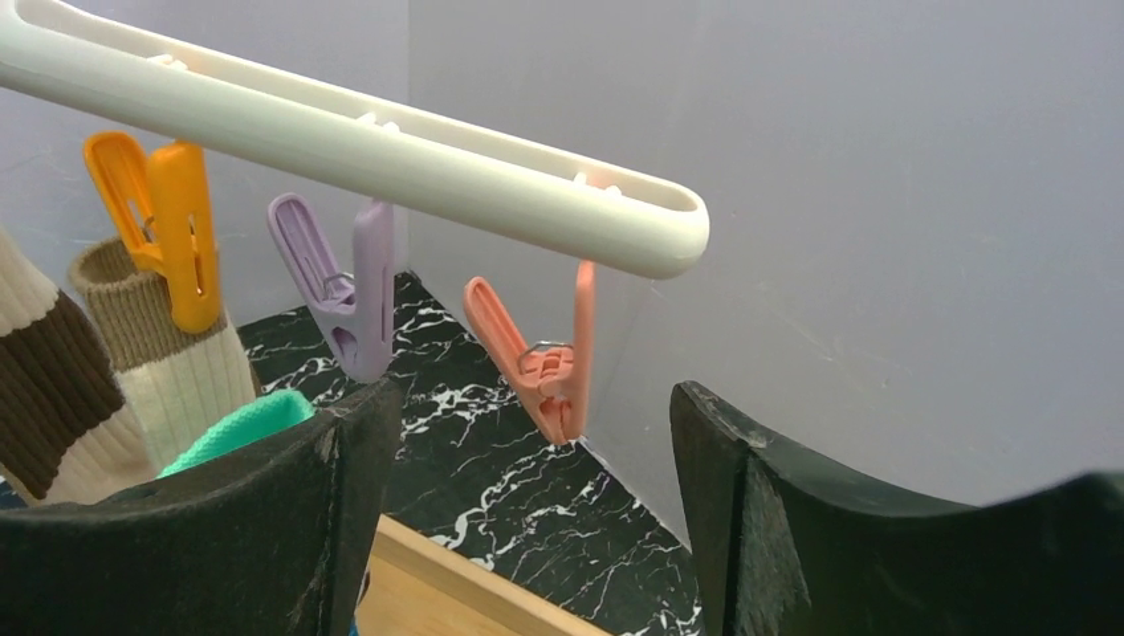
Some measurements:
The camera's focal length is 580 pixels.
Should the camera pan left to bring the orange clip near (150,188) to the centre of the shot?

yes

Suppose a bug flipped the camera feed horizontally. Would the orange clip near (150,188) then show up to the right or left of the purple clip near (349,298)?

right

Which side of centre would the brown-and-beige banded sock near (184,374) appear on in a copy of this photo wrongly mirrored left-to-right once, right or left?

right

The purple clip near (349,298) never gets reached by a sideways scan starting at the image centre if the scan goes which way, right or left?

right

